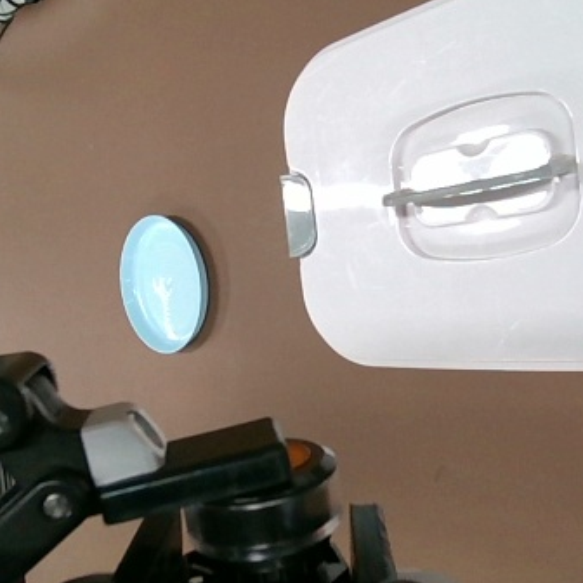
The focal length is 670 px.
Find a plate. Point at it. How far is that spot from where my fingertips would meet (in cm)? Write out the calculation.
Where the fingertips would meet: pixel (263, 538), depth ≈ 16.4 cm
Plate: pixel (162, 273), depth ≈ 90.1 cm
Ahead = object depth - fingertip depth = 90.1 - 16.4 = 73.7 cm
Right of the fingertips ≈ -18.4 cm
Down from the fingertips ≈ -8.8 cm
Distance = sqrt(ahead^2 + right^2 + down^2) = sqrt(73.7^2 + (-18.4)^2 + (-8.8)^2) = 76.5 cm
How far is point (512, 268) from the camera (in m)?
0.41
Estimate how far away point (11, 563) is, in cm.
12.1
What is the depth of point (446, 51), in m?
0.42
